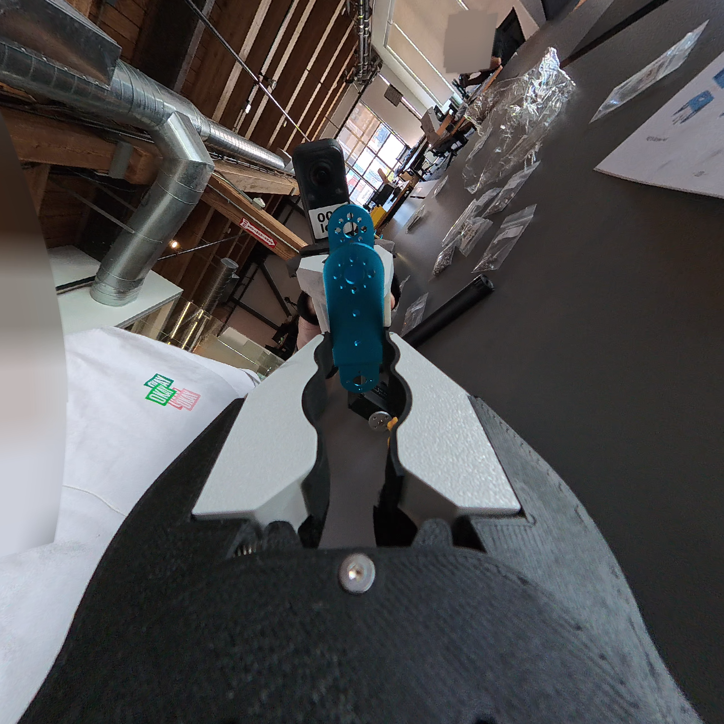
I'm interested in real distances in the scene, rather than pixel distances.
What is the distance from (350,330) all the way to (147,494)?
3.81 inches

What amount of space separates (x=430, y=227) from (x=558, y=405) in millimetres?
463

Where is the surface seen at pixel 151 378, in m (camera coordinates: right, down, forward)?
(-0.207, 0.016, 0.298)

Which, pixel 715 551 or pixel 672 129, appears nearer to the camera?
pixel 715 551

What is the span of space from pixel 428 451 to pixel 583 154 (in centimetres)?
30.5

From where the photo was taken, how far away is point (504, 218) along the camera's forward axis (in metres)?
0.31

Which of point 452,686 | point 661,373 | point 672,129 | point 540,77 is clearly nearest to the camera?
point 452,686

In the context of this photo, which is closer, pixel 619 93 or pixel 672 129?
pixel 672 129

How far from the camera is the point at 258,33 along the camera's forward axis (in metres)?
3.89

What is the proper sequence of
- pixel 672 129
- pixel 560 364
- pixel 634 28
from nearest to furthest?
1. pixel 560 364
2. pixel 672 129
3. pixel 634 28

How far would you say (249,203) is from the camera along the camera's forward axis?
11.360 ft

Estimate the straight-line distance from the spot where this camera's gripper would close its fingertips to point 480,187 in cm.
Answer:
38.0

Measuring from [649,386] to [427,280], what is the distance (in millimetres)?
299

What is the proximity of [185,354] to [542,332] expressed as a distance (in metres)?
0.38

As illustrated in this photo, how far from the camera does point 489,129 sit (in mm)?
565

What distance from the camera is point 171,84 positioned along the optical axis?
9.108 feet

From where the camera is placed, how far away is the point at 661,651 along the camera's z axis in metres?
0.08

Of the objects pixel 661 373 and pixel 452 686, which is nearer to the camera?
pixel 452 686

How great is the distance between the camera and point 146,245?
9.398ft

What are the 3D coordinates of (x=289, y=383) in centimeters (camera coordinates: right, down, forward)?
(-2.4, 0.7, 10.0)

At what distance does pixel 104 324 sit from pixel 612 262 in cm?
373.9

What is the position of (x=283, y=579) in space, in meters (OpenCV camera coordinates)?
(-0.013, 0.035, 0.049)

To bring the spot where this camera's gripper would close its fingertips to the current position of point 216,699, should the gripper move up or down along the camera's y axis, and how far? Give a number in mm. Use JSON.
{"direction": "down", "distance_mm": 56}

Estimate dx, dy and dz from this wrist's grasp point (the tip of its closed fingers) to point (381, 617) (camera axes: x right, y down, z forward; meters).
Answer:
(0.005, 0.051, -0.108)

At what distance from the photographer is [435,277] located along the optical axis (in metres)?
0.38

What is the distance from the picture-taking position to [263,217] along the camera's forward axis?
352.6cm

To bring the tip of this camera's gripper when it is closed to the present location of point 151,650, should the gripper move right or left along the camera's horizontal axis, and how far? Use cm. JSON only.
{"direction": "left", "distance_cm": 2.8}
